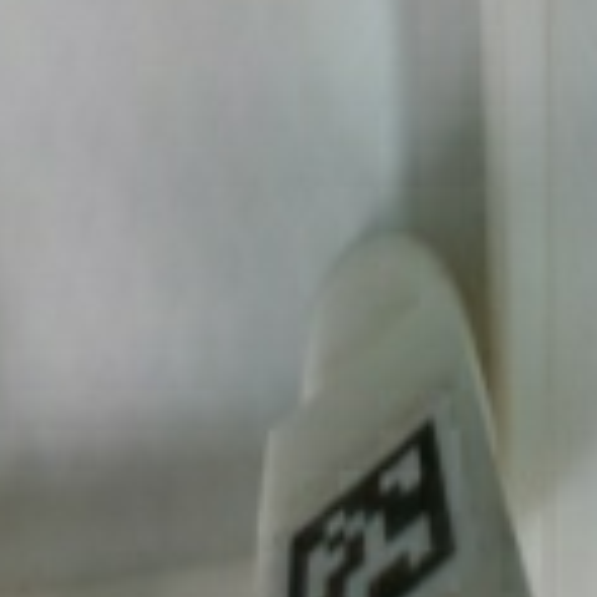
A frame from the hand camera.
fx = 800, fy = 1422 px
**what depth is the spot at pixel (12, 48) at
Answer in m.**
0.150 m

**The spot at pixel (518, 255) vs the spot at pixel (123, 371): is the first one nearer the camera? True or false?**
true

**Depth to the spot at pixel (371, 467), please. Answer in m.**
0.103 m

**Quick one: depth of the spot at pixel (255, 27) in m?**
0.147 m

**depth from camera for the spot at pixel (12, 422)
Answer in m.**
0.162 m

